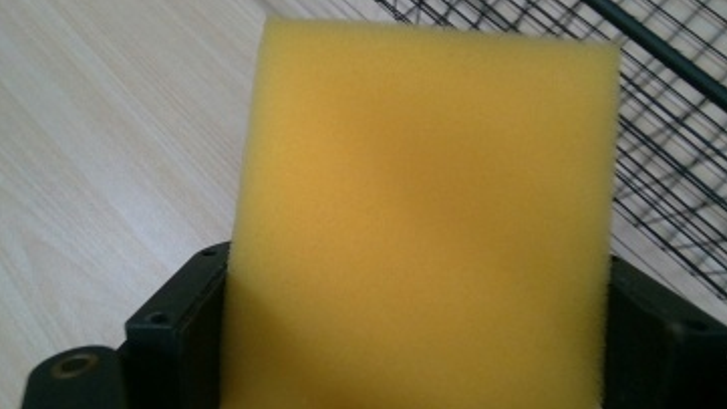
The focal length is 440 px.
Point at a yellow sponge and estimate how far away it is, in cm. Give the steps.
Position in the image: (425, 254)
Endpoints: (232, 245), (606, 266)
Apparent size = sqrt((606 - 232)**2 + (266 - 245)**2) = 375 px
Physical size ~ 6.1 cm
Distance = focal length * physical size / apparent size = 440 * 6.1 / 375 = 7.2 cm
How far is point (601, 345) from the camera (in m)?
0.071
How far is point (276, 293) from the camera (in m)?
0.071
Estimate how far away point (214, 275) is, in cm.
7.5
